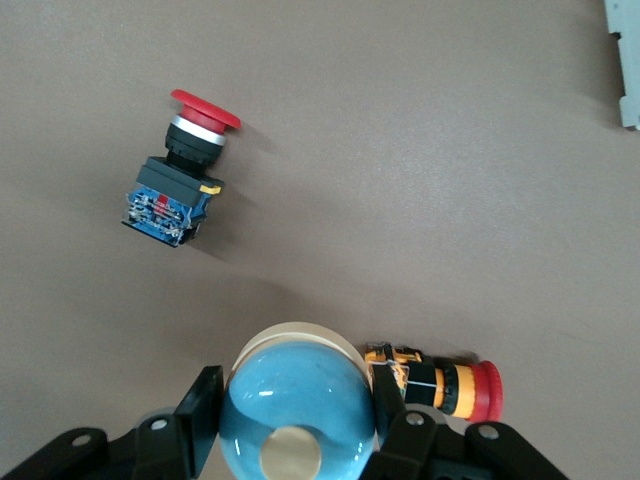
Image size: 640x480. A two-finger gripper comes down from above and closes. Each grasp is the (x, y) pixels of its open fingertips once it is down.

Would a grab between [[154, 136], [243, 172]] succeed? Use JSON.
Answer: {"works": true}

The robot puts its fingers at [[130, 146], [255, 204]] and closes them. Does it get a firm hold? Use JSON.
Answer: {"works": true}

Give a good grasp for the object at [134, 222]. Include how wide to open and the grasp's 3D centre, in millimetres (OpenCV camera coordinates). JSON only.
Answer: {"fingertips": [[146, 149], [242, 196]], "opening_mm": 61, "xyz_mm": [-73, -39, 220]}

